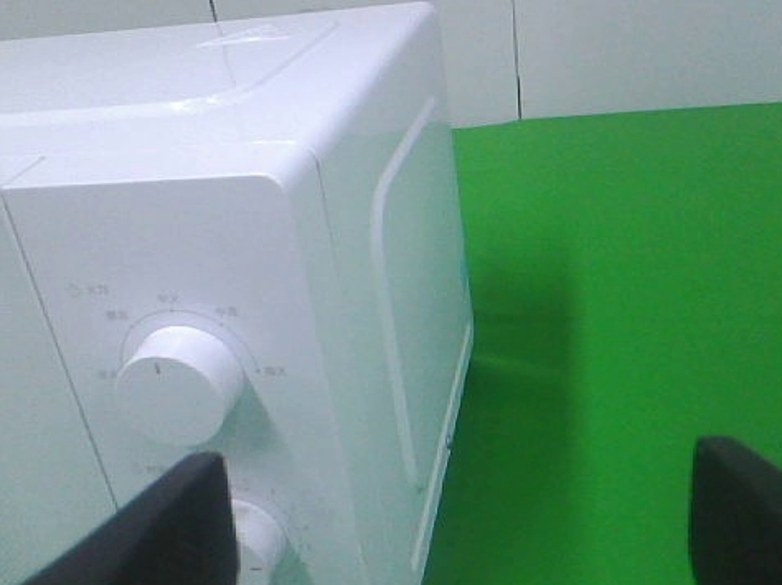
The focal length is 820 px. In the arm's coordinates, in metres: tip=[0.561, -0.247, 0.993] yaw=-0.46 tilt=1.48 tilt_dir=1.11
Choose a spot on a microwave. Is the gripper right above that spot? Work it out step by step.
Microwave: at (167, 249)
Where the gripper would land: below the picture
Gap right in the picture ≈ -0.084 m
Gap up in the picture ≈ 0.143 m
Picture right, in the arm's axes = (cos(yaw), sin(yaw)) = (cos(-0.46), sin(-0.46)) = (0.896, -0.444)
Picture up, in the arm's axes = (-sin(yaw), cos(yaw)) = (0.444, 0.896)
Move = gap right × picture right + gap up × picture up = -0.084 × (0.896, -0.444) + 0.143 × (0.444, 0.896) = (-0.012, 0.165) m
Target = tip + move = (0.561, -0.247) + (-0.012, 0.165) = (0.549, -0.082) m
Length of the move = √((-0.012)² + 0.165²) = 0.165 m
Lined up (within 0.02 m)? 0.165 ≥ 0.02, so no
